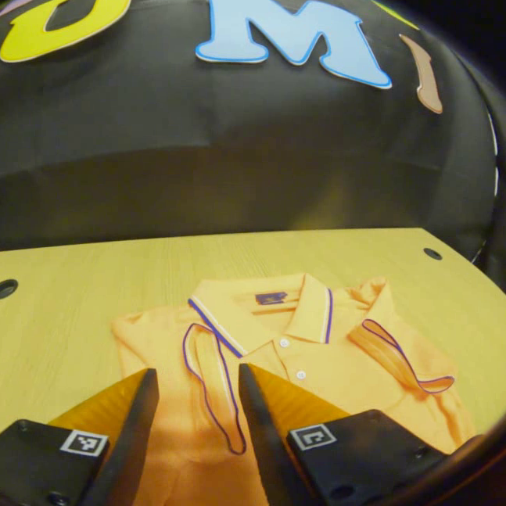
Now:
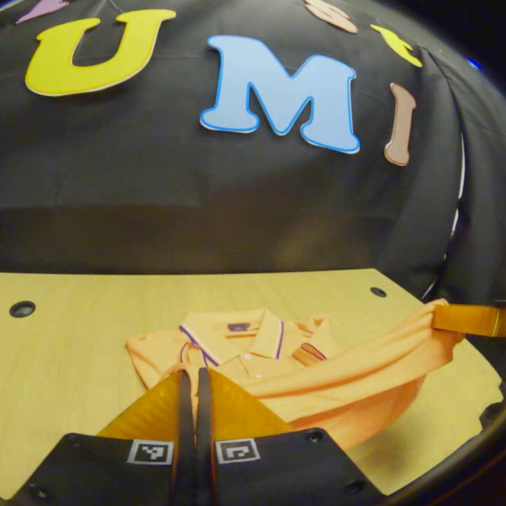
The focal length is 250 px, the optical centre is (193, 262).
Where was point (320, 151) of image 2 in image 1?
[348, 83]
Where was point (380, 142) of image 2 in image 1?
[410, 84]
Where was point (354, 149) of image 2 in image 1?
[387, 85]
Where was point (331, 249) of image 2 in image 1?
[374, 203]
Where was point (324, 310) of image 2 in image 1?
[379, 273]
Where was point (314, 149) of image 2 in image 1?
[340, 81]
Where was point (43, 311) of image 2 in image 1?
[25, 290]
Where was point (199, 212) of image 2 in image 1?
[208, 155]
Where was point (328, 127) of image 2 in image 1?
[351, 61]
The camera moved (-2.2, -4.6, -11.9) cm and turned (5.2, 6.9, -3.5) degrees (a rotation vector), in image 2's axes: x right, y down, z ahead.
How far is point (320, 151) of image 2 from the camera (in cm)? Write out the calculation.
Same point in image 1: (348, 83)
Lens distortion: too large to triangulate
Depth by eye ~ 47.5 cm
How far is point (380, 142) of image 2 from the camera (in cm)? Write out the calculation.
Same point in image 1: (410, 84)
Lens distortion: too large to triangulate
Depth by eye ~ 46.8 cm
